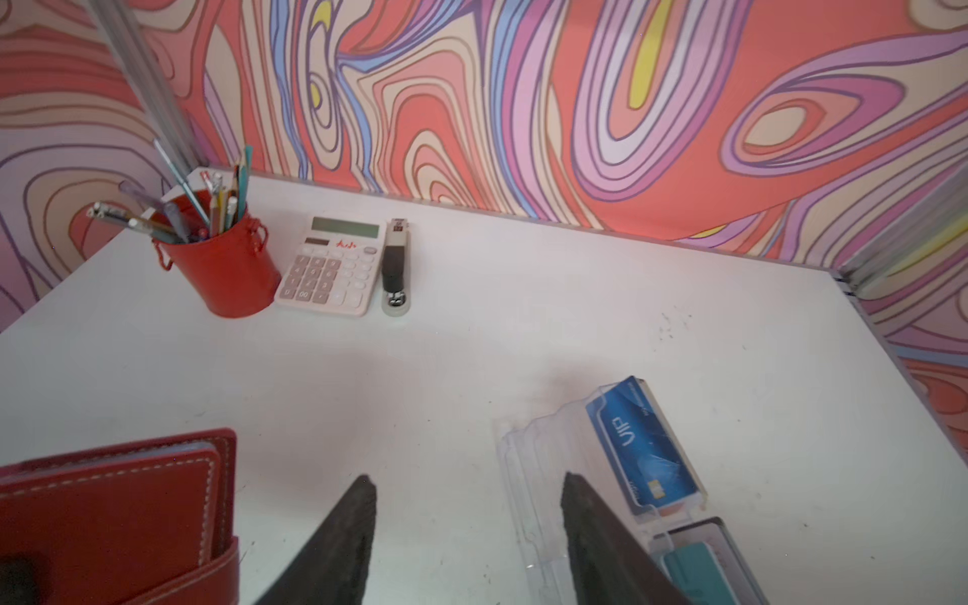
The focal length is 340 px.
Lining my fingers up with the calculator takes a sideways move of 183 millimeters to the left.
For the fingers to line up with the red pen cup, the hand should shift 270 millimeters to the left.
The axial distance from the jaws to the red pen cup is 289 millimeters.
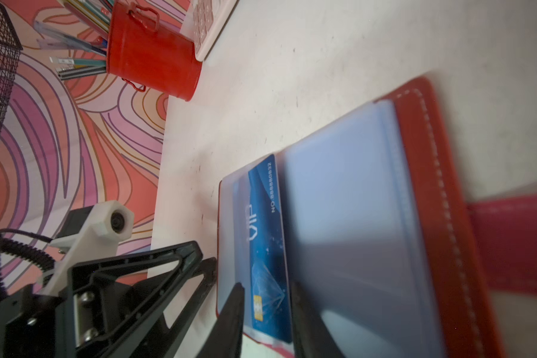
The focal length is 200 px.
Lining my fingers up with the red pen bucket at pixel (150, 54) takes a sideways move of 165 millimeters to the left.
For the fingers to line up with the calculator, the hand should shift 71 millimeters to the left.
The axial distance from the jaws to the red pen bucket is 257 millimeters.
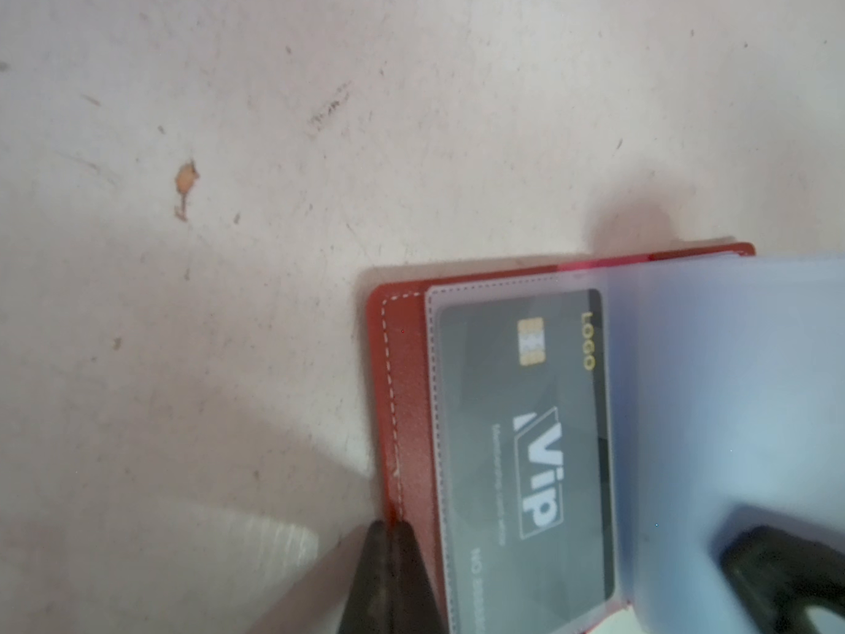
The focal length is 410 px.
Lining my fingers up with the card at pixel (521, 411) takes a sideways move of 35 millimeters to the right.
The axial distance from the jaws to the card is 23 millimeters.
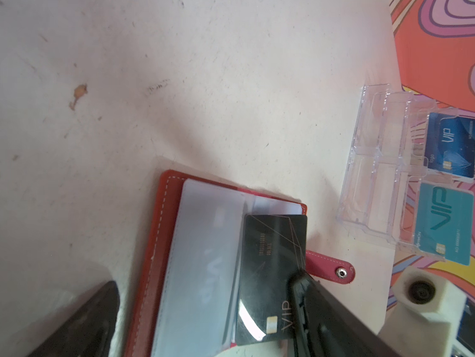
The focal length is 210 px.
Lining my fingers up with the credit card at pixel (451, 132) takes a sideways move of 338 millimeters to the right.
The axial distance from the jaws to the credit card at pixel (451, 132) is 227 millimeters.
